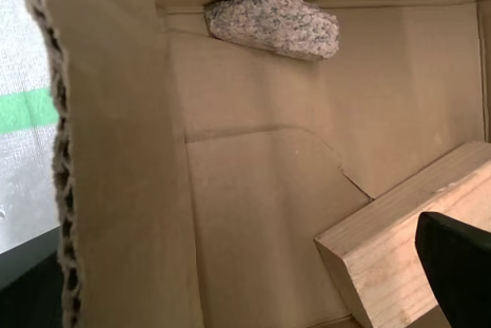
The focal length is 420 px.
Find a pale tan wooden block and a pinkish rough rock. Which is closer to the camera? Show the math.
Pale tan wooden block: at (475, 186), depth ≈ 23.2 cm
Pinkish rough rock: at (268, 19), depth ≈ 20.5 cm
Depths: 20.5 < 23.2
Closer: pinkish rough rock
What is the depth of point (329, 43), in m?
0.209
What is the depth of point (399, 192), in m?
0.252
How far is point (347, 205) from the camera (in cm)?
25.7
